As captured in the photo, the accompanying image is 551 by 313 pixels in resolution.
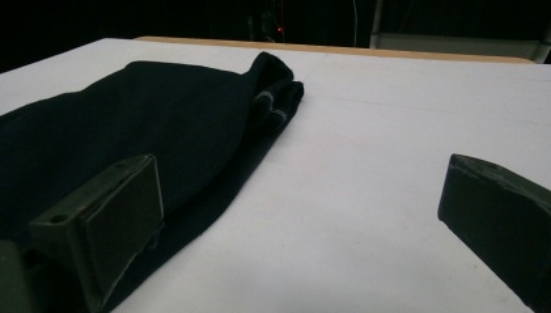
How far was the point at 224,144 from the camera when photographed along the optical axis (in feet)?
0.753

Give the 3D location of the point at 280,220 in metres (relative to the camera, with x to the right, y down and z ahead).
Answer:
(0.003, 0.041, 0.182)

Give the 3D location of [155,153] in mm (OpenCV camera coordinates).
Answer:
(-101, -2, 239)

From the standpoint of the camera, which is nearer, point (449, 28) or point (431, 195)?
point (431, 195)

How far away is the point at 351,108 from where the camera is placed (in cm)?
29.7

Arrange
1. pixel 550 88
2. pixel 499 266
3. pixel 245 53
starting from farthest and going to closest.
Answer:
pixel 245 53 → pixel 550 88 → pixel 499 266

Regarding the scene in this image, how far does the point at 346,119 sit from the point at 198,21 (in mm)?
1574

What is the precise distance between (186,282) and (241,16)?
5.518 feet

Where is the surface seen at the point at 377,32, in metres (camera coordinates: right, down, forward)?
(0.558, -0.680, 1.545)

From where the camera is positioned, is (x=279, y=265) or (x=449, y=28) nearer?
(x=279, y=265)

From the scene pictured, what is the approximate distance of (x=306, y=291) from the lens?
5.67 inches

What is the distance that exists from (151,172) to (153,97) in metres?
0.277

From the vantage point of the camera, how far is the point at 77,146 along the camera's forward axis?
254mm

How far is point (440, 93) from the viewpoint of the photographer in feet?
1.014

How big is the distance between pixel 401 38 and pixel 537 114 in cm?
145.5

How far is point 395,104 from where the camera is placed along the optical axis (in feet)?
0.974

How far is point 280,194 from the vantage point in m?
0.200

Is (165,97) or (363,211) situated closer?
(363,211)

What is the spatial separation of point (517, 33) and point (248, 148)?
167.9 cm

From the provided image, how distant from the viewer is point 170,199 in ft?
0.624

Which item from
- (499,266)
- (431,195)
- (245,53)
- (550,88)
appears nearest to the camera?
(499,266)

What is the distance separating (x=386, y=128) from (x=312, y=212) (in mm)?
125

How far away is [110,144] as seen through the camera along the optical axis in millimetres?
257
